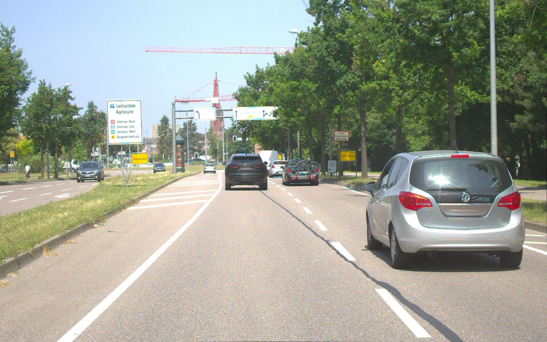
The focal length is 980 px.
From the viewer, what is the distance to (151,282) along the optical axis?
11641 millimetres

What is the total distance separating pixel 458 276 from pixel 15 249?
6011 mm

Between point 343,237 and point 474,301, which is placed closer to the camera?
point 474,301

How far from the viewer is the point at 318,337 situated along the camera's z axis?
8204 millimetres

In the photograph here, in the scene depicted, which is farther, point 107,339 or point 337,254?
point 337,254

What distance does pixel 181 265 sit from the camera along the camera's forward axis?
1365 cm

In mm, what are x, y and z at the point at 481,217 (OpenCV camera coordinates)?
(2566, 610, 11967)

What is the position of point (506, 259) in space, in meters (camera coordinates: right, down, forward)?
(3.03, 1.18, 12.61)

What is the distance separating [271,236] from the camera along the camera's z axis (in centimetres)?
1824

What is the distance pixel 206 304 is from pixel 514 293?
344cm

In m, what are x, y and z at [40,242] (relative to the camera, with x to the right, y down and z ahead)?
(-3.45, 1.11, 14.59)

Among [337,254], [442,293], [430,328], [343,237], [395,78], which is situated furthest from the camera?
[395,78]

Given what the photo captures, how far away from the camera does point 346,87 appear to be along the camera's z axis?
5542cm

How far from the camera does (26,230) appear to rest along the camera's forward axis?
53.7 ft

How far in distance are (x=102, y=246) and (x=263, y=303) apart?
6.70m

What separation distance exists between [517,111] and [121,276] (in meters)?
46.5

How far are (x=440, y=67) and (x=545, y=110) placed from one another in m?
18.0

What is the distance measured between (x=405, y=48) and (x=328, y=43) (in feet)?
54.9

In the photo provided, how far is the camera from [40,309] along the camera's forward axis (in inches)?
374

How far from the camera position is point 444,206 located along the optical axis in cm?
1184

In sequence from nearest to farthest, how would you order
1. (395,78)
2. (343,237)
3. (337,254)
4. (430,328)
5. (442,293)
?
(430,328) → (442,293) → (337,254) → (343,237) → (395,78)

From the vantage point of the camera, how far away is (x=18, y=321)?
29.1ft

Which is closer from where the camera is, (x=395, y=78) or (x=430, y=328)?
(x=430, y=328)
